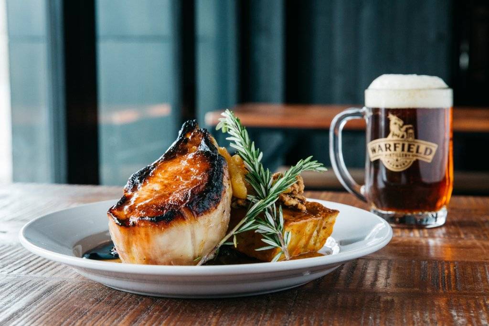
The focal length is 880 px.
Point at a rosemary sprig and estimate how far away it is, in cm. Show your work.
Pixel: (260, 190)
Opposite edges: (230, 110), (271, 260)
Size in the image = sqrt((271 - 230)^2 + (260 - 110)^2) = 156 px
Physical size ≈ 11.7 cm
Distance = focal length * physical size / size in the image = 880 * 11.7 / 156 = 66.0 cm
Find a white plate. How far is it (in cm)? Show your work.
Pixel: (198, 281)
Opposite edges: (22, 243), (383, 246)
Size in the image = sqrt((383 - 22)^2 + (246 - 243)^2) = 361 px
Physical size ≈ 24.1 cm
Distance = focal length * physical size / size in the image = 880 * 24.1 / 361 = 58.7 cm
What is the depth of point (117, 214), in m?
0.607
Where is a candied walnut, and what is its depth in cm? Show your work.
Pixel: (292, 194)
Opposite edges: (280, 172), (302, 211)
Size in the image = sqrt((302 - 280)^2 + (211 - 172)^2) = 45 px
Physical size ≈ 3.5 cm
Distance = focal length * physical size / size in the image = 880 * 3.5 / 45 = 68.4 cm
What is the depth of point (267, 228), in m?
0.620
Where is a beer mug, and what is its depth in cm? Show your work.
Pixel: (403, 149)
Opposite edges: (400, 75), (404, 226)
Size in the image = sqrt((404 - 400)^2 + (226 - 75)^2) = 151 px
Physical size ≈ 14.3 cm
Distance = focal length * physical size / size in the image = 880 * 14.3 / 151 = 83.3 cm
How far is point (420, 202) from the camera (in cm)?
83.0
